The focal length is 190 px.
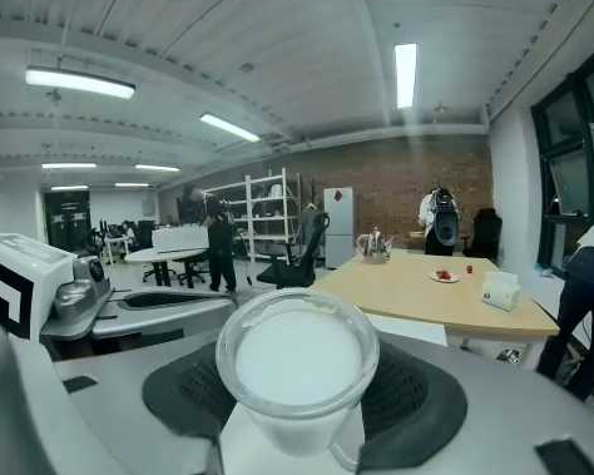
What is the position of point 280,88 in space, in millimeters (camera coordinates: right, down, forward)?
(-244, -2072, 2239)

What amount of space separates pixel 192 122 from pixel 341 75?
8.686 ft

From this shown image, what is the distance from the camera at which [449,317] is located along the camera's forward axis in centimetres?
50.3

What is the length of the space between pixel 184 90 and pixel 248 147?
2.177m

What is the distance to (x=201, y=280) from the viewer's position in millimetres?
3140

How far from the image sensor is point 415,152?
2973 mm

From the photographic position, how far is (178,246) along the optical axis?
6.426 ft

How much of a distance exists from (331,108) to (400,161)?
157.4 cm

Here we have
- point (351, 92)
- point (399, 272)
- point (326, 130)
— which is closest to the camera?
point (399, 272)

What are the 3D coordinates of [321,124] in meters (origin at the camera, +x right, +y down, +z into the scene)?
(0.478, -2.251, 3.444)

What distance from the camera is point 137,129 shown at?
263.1 cm

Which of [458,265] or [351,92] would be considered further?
[351,92]

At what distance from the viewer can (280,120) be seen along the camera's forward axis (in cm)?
322.0

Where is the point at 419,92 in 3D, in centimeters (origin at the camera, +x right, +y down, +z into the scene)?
(176.6, -212.7, 206.3)

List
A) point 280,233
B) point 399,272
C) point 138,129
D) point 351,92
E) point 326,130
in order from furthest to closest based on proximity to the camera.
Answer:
point 280,233 > point 326,130 > point 138,129 > point 351,92 > point 399,272

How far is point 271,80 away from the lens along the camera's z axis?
2063 mm

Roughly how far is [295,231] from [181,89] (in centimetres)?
326.6

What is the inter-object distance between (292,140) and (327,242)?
2.249 meters

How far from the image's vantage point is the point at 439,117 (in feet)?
8.642

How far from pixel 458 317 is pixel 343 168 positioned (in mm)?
3607

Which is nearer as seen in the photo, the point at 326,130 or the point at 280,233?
the point at 326,130

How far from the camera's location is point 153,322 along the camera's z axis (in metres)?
0.105

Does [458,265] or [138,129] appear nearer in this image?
[458,265]
